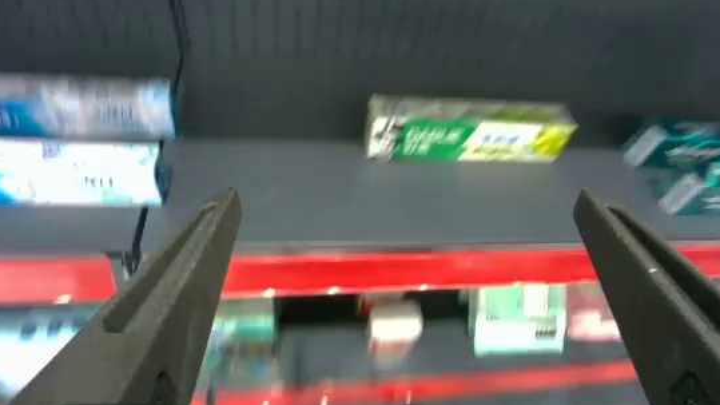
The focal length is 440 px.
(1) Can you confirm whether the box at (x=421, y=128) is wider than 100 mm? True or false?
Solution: false
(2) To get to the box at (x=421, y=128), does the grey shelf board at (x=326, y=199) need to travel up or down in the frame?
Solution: up
